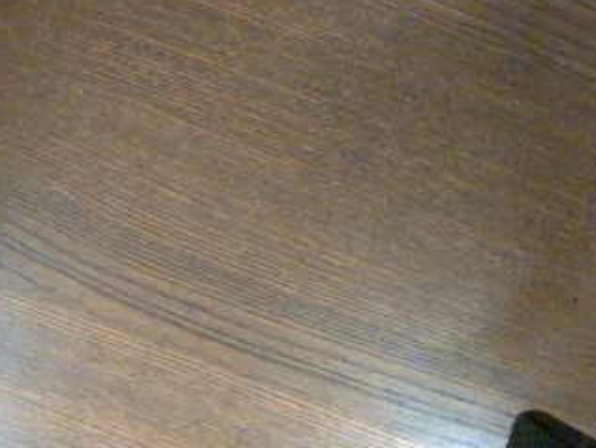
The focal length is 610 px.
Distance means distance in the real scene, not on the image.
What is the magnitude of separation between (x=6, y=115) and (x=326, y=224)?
148mm

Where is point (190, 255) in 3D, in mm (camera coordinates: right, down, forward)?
(-49, 14, 271)

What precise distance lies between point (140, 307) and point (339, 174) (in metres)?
0.109

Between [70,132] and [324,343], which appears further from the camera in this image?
[324,343]

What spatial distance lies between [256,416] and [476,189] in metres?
0.144

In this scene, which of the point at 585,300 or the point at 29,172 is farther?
the point at 585,300

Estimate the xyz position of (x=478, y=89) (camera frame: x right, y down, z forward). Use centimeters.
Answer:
(7.3, -5.5, 26.2)

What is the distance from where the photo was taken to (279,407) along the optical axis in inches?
11.37

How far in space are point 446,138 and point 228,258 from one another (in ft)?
0.349

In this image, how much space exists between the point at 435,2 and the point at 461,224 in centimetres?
9.3

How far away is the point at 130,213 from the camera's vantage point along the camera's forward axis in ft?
0.873

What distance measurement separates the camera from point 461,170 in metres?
0.269

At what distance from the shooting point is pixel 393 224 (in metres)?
0.273

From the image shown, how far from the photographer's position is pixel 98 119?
0.257m

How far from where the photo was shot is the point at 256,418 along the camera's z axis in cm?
29.0

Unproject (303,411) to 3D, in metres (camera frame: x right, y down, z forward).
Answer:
(0.002, 0.088, 0.290)

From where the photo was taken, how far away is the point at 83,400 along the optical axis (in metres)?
0.284

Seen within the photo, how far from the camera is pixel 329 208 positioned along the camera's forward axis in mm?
270

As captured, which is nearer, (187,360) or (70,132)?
(70,132)

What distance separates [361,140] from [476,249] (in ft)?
0.228

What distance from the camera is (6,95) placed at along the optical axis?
0.828 ft
